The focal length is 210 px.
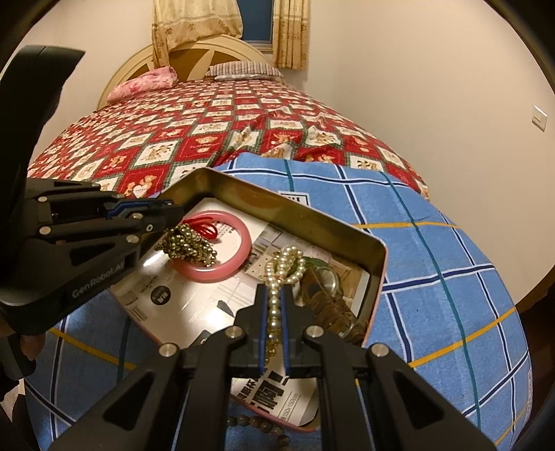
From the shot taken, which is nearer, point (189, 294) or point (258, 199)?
point (189, 294)

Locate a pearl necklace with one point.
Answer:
(284,263)

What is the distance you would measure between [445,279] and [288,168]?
0.793ft

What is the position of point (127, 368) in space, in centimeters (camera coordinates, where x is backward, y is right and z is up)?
(-11.1, -11.0, -10.1)

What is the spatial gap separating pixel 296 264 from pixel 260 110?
592 mm

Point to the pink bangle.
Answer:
[221,266]

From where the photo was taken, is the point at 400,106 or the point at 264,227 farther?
the point at 400,106

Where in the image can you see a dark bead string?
(187, 244)

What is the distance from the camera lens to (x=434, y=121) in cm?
85.3

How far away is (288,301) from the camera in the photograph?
0.10 meters

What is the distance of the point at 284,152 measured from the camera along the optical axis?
33.8 centimetres

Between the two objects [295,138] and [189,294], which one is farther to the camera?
[295,138]

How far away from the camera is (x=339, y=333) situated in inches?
4.34

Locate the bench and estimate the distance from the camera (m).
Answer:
(451, 277), 0.171 m

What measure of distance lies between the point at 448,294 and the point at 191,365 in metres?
0.24

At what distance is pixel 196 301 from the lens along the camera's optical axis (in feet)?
0.52

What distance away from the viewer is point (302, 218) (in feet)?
0.61

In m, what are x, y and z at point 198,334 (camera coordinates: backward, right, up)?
(-0.139, -0.053, -0.073)

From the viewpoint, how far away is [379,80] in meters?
1.18

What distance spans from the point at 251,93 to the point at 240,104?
0.840 feet

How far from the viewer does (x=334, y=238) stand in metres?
0.18

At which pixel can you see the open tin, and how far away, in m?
[295, 211], 0.185 m
